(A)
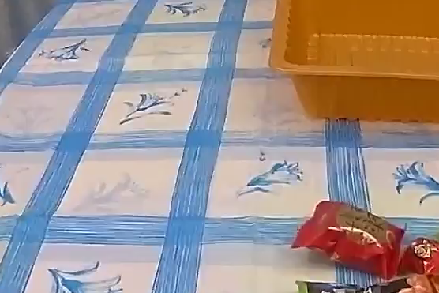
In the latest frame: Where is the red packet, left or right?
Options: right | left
right
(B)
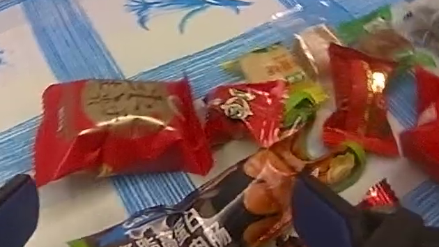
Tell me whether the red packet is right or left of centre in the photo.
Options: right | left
left
